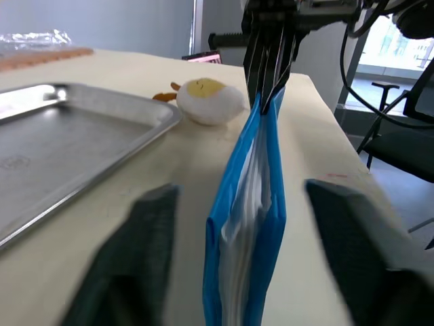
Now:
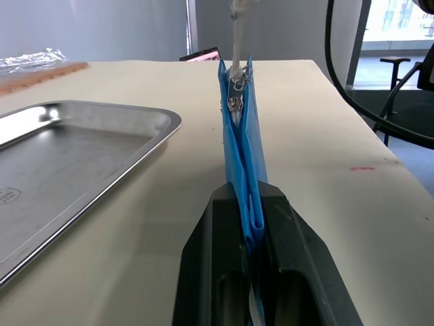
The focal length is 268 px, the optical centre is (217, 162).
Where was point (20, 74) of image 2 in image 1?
[25, 51]
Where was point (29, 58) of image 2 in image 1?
[35, 37]
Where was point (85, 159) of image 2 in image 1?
[90, 139]
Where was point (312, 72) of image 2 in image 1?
[306, 87]
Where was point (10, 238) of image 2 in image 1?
[21, 199]
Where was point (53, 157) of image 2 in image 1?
[59, 134]
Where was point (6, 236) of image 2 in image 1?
[17, 196]
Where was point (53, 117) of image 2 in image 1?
[60, 97]
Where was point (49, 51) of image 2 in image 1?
[56, 33]
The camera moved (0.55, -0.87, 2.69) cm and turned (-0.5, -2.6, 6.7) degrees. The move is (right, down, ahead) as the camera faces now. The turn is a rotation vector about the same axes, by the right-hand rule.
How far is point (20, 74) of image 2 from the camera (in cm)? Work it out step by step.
Match in image 1: (25, 51)
Lens distortion: too large to triangulate
Depth by eye ≈ 55.5 cm
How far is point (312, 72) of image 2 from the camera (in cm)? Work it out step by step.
Match in image 1: (306, 87)
Lens distortion: small
With the camera's turn undone = (306, 87) rotated by (0.5, 2.6, -6.7) degrees = (310, 73)
Parallax in x = 310 − 312 = -2 px, too small to triangulate
Depth by eye ≈ 52.9 cm
